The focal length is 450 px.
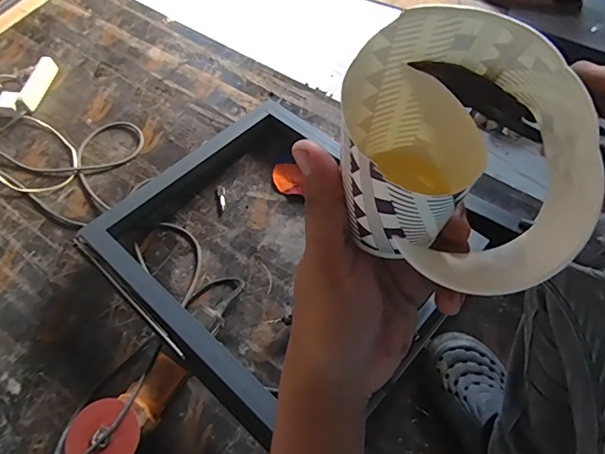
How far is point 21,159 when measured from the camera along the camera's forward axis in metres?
1.010

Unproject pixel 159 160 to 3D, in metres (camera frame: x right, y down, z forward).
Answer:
(-0.319, -0.148, 1.002)

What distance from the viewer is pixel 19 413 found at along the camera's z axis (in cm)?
75.4

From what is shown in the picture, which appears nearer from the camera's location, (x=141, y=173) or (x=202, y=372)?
(x=202, y=372)

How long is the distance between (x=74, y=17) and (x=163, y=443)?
3.725 ft

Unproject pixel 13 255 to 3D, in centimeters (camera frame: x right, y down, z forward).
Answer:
(-57.7, 5.6, 90.0)

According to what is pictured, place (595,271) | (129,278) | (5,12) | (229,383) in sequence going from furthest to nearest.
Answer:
1. (5,12)
2. (129,278)
3. (229,383)
4. (595,271)

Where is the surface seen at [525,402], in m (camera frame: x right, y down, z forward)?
(0.273, 0.216, 0.555)

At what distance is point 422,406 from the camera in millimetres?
726

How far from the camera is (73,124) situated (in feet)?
3.469

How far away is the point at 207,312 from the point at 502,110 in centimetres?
64.4

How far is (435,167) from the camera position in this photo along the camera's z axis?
223 mm

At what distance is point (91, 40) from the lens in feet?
3.904

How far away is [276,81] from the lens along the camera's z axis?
1086mm

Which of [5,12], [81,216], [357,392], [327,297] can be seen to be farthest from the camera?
[5,12]

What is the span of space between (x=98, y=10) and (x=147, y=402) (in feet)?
3.540

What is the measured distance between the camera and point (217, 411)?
29.46 inches

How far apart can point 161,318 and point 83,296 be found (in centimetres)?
24.1

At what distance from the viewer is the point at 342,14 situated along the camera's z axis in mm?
1207

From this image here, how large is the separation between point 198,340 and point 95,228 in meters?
0.291

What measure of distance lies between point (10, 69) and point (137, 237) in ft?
2.118

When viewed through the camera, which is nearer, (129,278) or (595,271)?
(595,271)

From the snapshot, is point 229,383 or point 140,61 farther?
point 140,61
